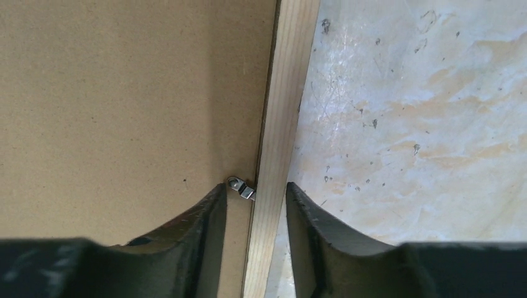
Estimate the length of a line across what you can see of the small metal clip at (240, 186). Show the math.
True size ≈ 2.0 cm
Endpoints: (229, 177), (254, 198)
Size in pixels = √((254 − 229)² + (198 − 177)²) = 33 px
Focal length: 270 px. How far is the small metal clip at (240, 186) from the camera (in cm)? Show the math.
Distance from the camera = focal length × true size ÷ size in pixels = 270 × 2.0 ÷ 33 = 16.4 cm
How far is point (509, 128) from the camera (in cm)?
14.2
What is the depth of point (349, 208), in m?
0.17
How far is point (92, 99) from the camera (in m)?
0.13
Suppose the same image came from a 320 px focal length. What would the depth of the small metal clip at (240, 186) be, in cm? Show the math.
Distance from the camera = focal length × true size ÷ size in pixels = 320 × 2.0 ÷ 33 = 19.4 cm
